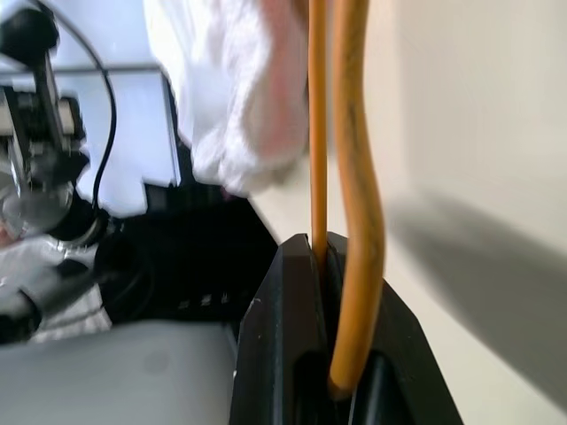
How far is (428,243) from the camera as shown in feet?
0.333

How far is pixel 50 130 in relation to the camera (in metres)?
0.239

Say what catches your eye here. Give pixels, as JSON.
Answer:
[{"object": "wire", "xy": [318, 133]}]

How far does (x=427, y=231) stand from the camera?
10.1cm

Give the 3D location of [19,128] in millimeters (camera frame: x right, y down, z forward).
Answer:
(-175, -56, 232)

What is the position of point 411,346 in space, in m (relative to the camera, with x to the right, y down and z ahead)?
(0.023, 0.024, 0.061)

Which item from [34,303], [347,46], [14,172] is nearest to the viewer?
[347,46]

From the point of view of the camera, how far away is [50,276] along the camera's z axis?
401 mm

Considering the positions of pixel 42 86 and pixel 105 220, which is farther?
pixel 105 220

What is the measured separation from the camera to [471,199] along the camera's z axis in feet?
0.285

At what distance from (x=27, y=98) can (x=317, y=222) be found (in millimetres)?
250

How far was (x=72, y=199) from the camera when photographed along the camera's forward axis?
375mm

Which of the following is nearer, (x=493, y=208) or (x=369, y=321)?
(x=369, y=321)

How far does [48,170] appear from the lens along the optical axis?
22.9 cm

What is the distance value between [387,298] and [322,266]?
0.016 meters

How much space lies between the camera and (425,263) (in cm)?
10.3

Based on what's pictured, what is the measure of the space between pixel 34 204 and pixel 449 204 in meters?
0.372

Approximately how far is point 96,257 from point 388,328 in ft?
1.418
